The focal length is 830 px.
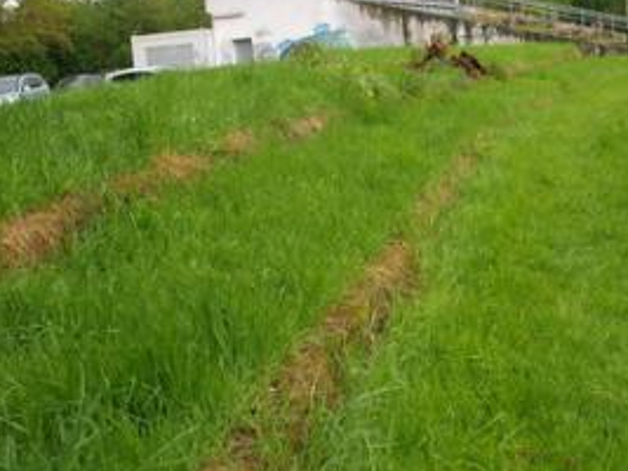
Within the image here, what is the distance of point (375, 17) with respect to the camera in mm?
39789

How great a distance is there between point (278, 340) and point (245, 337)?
0.52ft

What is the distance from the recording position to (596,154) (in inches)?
366

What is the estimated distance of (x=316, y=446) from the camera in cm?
309

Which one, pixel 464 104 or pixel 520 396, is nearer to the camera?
pixel 520 396

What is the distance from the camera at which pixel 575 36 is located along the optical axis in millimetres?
40679

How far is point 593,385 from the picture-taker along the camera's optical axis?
3.43 meters

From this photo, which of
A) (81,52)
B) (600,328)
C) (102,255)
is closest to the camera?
(600,328)

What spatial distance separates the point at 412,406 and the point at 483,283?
165 centimetres

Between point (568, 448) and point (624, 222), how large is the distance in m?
3.54

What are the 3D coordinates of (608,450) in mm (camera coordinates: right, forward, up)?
(1071, 2894, -785)

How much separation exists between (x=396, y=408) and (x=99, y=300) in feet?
4.71

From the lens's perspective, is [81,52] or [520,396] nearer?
[520,396]

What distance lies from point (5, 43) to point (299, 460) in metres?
39.6

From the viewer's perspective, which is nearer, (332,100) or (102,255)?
(102,255)

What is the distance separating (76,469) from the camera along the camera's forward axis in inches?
98.3

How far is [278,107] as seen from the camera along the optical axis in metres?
9.47

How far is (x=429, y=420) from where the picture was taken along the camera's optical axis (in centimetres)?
322

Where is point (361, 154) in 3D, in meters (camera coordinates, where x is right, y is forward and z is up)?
(0.45, 7.72, 0.74)

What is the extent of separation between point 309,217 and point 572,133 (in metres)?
6.63

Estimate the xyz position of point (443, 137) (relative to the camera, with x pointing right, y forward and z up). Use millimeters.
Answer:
(1528, 9688, 1143)

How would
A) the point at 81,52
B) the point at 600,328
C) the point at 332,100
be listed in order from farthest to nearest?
the point at 81,52 → the point at 332,100 → the point at 600,328

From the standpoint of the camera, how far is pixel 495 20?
1600 inches
